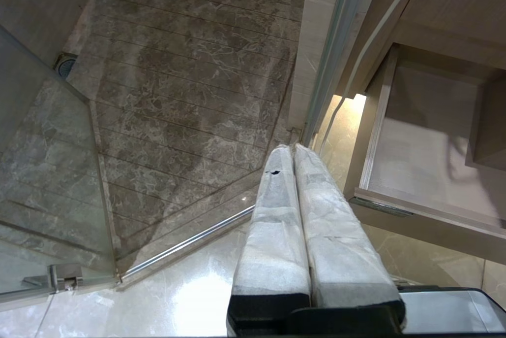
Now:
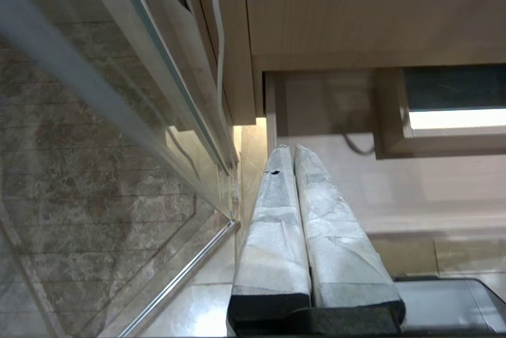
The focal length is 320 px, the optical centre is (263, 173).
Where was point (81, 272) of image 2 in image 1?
[145, 185]
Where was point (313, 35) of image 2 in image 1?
[472, 12]
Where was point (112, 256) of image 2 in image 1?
[176, 181]
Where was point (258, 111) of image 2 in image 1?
[362, 86]
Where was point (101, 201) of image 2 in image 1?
[180, 129]
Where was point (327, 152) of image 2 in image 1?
[418, 143]
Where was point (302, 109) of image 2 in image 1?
[405, 96]
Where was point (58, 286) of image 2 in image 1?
[122, 191]
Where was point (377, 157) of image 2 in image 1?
[466, 163]
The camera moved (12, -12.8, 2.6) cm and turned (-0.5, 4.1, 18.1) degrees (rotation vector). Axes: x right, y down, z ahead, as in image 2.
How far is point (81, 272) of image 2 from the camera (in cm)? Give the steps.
Match in image 1: (145, 185)
Lens distortion: small
With the camera's turn undone = (145, 185) rotated by (0.5, -4.1, -18.1) degrees = (128, 223)
Parallax in y = 223 - 272 = -49 px
Pixels from centre = 223 - 173 = 50 px
Depth = (focal length × move down - pixels from centre × move ahead) / parallax = (320 × (-12.8) - 50 × 2.6) / (-49) = (-4096 - 130) / (-49) = -4226 / (-49) = 86.2 cm
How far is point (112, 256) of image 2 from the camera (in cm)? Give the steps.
Match in image 1: (176, 181)
Lens distortion: small
With the camera's turn undone = (176, 181) rotated by (0.5, -4.1, -18.1) degrees = (158, 209)
Parallax in y = 209 - 256 = -47 px
Pixels from centre = 209 - 173 = 36 px
Depth = (focal length × move down - pixels from centre × move ahead) / parallax = (320 × (-12.8) - 36 × 2.6) / (-47) = (-4096 - 93.6) / (-47) = -4189.6 / (-47) = 89.1 cm
